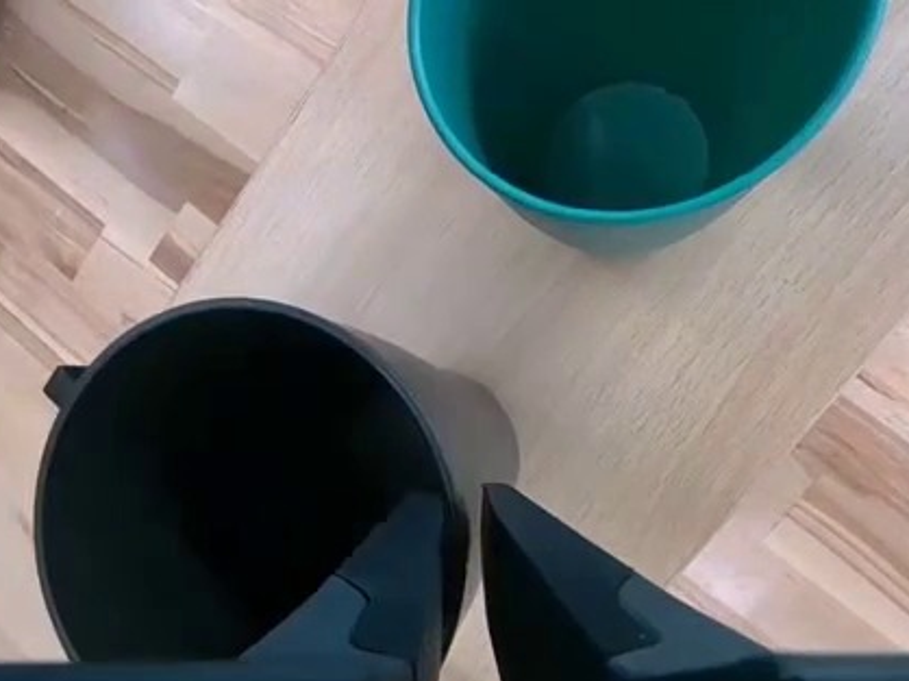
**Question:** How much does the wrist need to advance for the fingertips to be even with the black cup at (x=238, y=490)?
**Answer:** Roughly 6 cm ahead of the tips.

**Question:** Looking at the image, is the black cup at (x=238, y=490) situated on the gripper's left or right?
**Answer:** I'd say left.

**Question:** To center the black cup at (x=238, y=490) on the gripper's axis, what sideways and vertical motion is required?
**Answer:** The gripper should go 5 cm left and 3 cm down.

